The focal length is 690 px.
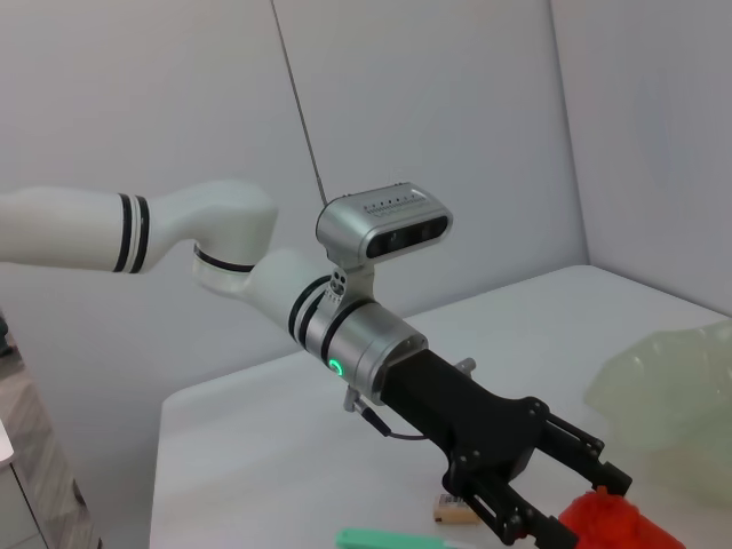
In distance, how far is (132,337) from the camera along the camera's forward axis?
85.9cm

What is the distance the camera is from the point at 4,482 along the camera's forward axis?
4.805ft

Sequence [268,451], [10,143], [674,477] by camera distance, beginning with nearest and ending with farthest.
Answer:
[674,477]
[268,451]
[10,143]

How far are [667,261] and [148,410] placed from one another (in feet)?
2.149

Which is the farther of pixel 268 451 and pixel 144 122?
pixel 144 122

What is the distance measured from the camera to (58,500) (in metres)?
2.067

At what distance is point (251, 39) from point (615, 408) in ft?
1.891

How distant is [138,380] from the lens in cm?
87.2

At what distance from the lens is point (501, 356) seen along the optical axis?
757 millimetres

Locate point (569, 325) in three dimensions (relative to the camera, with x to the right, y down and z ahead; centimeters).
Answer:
(22.2, 5.6, 79.2)

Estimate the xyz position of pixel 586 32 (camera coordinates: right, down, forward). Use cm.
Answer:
(25.2, -28.9, 83.1)

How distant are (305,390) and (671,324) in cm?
40.2

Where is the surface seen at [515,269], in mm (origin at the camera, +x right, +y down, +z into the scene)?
(199, -9, 973)

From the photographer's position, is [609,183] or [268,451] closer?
[268,451]

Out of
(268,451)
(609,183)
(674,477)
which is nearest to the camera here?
(674,477)

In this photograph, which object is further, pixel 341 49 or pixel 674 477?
pixel 341 49

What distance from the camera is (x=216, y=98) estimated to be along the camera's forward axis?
0.821m

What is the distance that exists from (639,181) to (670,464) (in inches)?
16.53

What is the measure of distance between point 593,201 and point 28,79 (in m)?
0.699

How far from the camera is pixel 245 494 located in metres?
0.611

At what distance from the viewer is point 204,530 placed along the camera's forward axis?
57.4 centimetres

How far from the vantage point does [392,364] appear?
447 mm

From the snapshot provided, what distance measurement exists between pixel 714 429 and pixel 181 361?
613mm
